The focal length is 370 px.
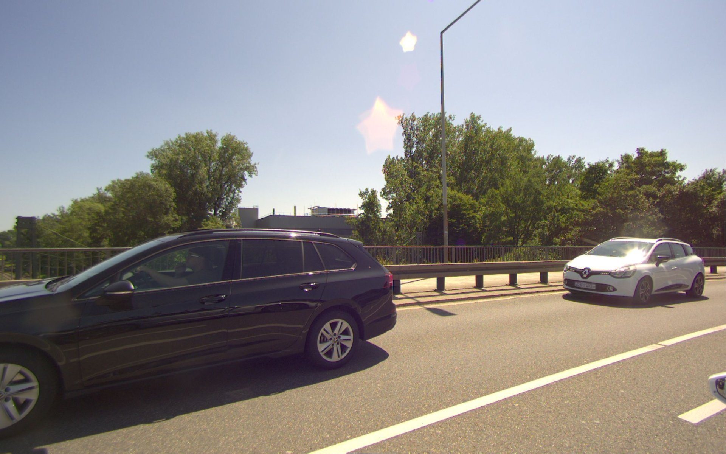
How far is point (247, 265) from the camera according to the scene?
3.90 m

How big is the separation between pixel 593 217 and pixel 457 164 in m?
34.5

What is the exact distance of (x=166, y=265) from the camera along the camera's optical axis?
324 cm

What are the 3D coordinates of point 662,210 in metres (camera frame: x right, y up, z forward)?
(21.31, 1.36, 26.72)

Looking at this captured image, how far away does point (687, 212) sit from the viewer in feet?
96.1

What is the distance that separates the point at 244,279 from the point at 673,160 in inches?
1506

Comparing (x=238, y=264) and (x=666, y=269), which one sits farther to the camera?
(x=666, y=269)

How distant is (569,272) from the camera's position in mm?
9361

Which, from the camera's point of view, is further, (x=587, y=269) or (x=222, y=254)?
(x=587, y=269)

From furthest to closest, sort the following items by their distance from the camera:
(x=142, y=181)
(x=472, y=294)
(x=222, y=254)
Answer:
(x=142, y=181)
(x=472, y=294)
(x=222, y=254)

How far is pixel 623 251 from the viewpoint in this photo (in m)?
10.5

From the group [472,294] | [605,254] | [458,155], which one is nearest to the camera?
[472,294]

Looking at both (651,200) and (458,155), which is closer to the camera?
(651,200)

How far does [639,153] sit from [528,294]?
30683 millimetres

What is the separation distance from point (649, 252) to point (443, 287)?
488cm

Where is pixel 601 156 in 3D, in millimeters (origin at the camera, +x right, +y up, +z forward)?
(20321, 6041, 32066)

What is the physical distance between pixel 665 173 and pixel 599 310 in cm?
3291

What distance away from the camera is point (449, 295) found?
27.3 ft

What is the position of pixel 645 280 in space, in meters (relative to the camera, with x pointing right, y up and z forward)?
(6.37, -1.11, 8.49)

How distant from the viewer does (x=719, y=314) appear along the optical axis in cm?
697

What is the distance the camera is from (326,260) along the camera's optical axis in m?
4.31

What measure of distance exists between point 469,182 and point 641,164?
141 ft

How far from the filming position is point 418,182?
4655cm
